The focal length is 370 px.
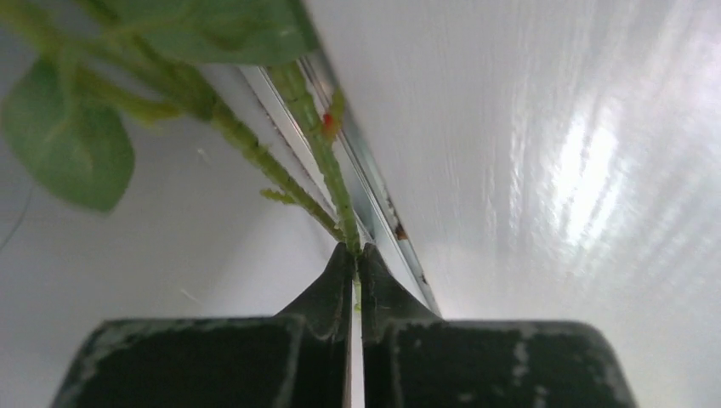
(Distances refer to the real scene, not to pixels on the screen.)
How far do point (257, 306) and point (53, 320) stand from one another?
0.070 m

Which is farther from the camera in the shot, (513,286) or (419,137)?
(513,286)

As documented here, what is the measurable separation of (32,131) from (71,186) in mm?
14

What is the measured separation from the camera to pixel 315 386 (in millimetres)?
44

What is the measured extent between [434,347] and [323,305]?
55mm

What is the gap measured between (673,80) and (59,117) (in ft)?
0.359

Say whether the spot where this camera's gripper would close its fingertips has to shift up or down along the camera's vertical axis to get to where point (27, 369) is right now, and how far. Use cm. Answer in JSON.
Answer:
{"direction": "down", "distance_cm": 1.9}

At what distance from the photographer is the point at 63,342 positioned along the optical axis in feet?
0.284

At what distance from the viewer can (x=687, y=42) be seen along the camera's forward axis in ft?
0.130

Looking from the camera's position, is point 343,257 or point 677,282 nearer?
point 677,282

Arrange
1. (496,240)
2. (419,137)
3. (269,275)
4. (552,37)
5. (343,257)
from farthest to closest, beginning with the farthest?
(269,275), (343,257), (496,240), (419,137), (552,37)

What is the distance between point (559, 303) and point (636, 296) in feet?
0.064

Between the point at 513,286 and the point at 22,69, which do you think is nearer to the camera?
the point at 22,69

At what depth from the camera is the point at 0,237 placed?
0.075m

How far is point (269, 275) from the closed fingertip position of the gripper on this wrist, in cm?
3.8

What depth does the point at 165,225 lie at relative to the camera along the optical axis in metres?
0.104

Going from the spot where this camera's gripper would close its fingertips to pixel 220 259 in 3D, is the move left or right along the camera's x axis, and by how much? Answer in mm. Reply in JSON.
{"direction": "left", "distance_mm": 47}

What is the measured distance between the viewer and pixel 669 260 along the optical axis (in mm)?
74

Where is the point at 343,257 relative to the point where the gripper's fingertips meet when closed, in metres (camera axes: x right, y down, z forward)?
(-0.005, 0.000, -0.028)

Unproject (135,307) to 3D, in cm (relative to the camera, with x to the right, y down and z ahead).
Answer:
(-6.3, 2.8, 10.0)

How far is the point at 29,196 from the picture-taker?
0.078 metres

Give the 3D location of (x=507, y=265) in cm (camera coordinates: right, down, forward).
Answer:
(3.8, 1.6, 9.5)

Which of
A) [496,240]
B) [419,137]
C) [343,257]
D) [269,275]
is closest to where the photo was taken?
[419,137]

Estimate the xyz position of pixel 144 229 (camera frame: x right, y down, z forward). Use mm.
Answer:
(-59, 6, 99)

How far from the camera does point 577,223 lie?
71 mm

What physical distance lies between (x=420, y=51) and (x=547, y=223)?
0.046m

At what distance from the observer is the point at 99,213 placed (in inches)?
3.50
